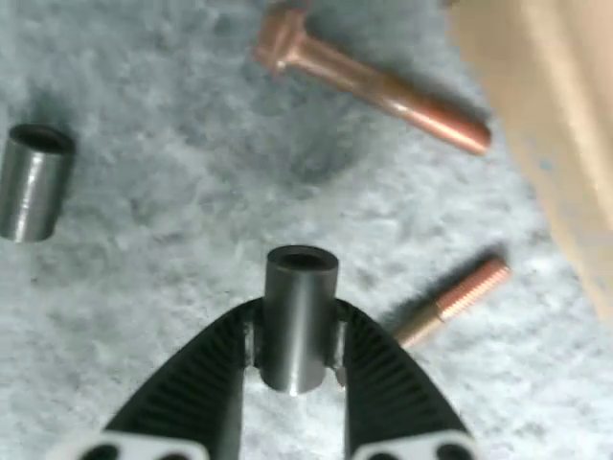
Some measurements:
Please compare the surface at [296, 198] and the surface at [531, 145] and say which is nearer to the camera.
The surface at [531, 145]
What's the length of the vector from the surface at [161, 169] to the surface at [528, 288]?
5.3 inches
what depth is the surface at [72, 263] at
6.2 inches
the depth at the surface at [161, 169]?
5.6 inches
Tell me the distance between the surface at [72, 263] and the surface at [177, 150].
2.4 inches
If you measured straight from the surface at [296, 198] to the surface at [531, 145] with a ruler, what would you get?
2.8 inches
closer to camera: the surface at [111, 365] or the surface at [177, 150]?
The surface at [177, 150]
Does the surface at [528, 288] fall at a range of less than 10 inches from the camera? (Y/N)
Y
